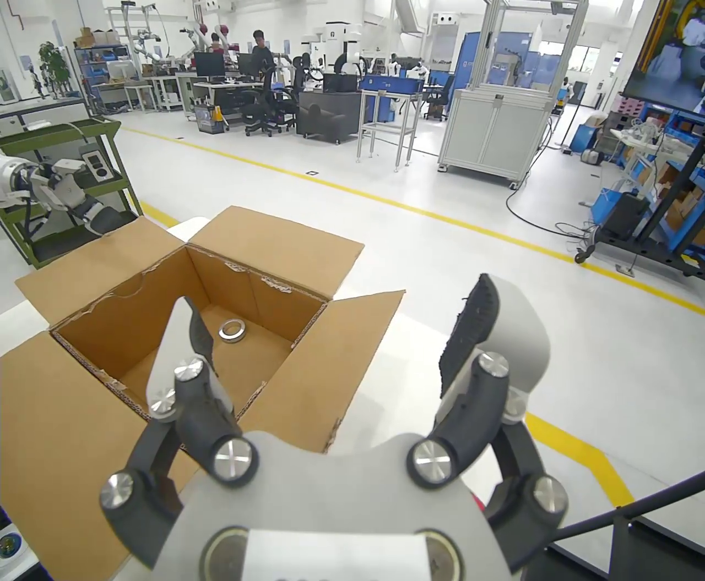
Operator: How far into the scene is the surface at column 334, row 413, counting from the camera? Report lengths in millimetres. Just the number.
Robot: 223
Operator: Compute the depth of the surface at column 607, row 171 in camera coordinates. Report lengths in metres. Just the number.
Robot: 3.468
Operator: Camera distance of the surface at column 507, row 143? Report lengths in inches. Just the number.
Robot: 100.4
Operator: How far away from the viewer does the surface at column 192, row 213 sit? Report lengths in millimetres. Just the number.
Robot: 2059
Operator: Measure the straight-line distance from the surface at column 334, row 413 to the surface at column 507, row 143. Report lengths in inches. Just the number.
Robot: 128.1
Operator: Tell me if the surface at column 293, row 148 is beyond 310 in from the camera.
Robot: no
